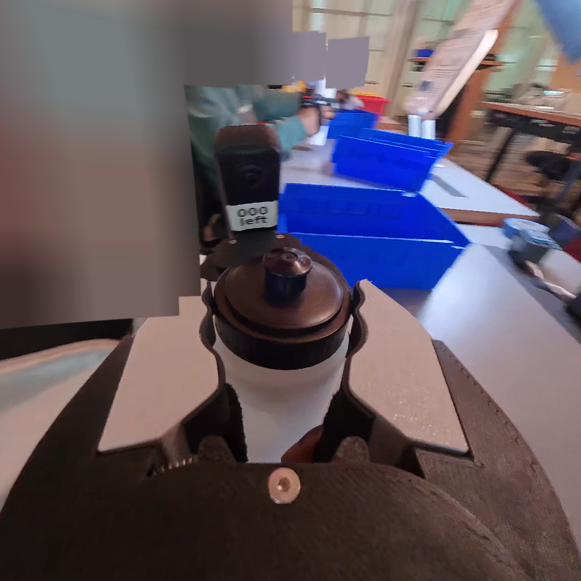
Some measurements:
[INFO] camera range to the ribbed black screw lid seen at (280, 324): 4.3 in
[INFO] the surface at (246, 424) depth (from camera): 10.9 in
[INFO] the surface at (248, 168) depth: 7.2 in
[INFO] deeper of the surface at (183, 345) and the surface at (482, 244): the surface at (482, 244)
[INFO] nearest pick (the surface at (379, 334), the surface at (272, 388)): the surface at (379, 334)
[INFO] distance between the surface at (272, 388) and the ribbed black screw lid seen at (280, 324): 8.4 in
